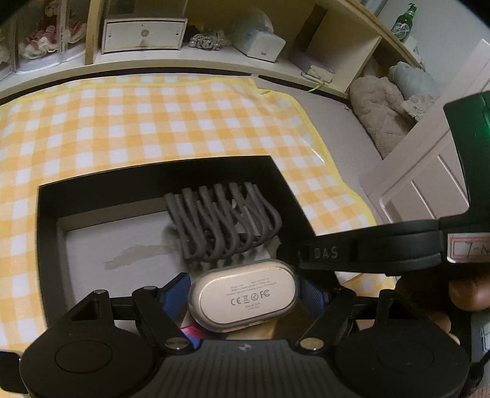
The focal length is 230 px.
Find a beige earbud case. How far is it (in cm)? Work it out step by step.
Position in the image: (243, 295)
Edge pixels: (237, 266), (250, 326)
Apparent size = √((250 - 237)² + (326 - 266)²) = 61 px
Actual size ≈ 3.7 cm
Distance = focal length · actual size / apparent size = 230 · 3.7 / 61 = 14.0 cm
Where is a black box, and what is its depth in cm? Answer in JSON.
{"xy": [159, 175], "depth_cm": 16.2}
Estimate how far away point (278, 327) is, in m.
0.170
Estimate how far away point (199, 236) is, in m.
0.158
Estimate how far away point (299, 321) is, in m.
0.174
